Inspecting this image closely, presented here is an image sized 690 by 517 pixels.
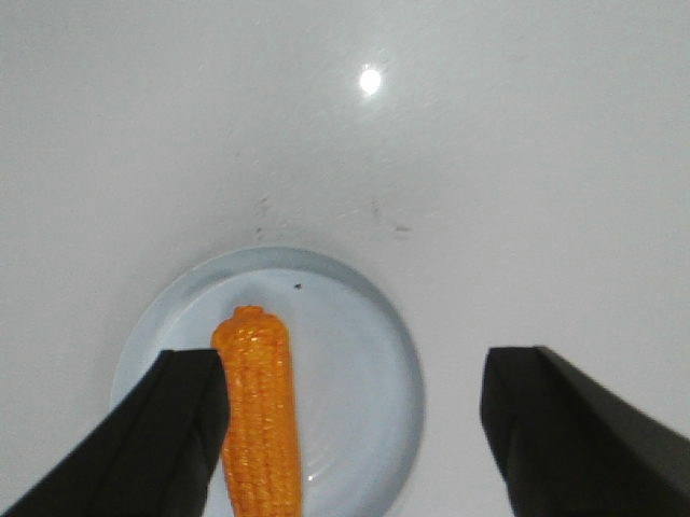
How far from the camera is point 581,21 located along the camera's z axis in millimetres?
348

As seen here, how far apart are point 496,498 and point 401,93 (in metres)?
0.25

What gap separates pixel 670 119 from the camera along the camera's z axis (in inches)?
13.37

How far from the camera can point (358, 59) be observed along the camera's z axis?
348 mm

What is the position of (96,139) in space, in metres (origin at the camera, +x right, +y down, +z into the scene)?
(-0.158, -0.069, 0.344)

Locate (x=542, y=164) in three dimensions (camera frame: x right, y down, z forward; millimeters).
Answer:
(127, -52, 337)

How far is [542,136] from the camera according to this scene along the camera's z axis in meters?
0.34

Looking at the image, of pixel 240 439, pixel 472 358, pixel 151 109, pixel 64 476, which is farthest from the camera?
pixel 151 109

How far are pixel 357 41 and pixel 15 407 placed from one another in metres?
0.31

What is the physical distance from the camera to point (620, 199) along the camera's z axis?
0.33m

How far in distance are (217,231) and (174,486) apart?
0.27 m

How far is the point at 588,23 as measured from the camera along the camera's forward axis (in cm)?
34.8

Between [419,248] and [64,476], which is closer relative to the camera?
[64,476]

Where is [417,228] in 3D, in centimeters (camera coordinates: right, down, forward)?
(4.8, -1.1, 33.2)

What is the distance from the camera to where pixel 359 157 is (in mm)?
339

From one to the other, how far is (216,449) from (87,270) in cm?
26.7

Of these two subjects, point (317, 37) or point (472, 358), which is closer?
point (472, 358)

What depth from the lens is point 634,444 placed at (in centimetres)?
7.7

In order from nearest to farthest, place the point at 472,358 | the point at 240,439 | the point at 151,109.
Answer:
the point at 240,439
the point at 472,358
the point at 151,109

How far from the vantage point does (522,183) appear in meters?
0.34

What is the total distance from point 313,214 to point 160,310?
111mm

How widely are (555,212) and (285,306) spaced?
178mm
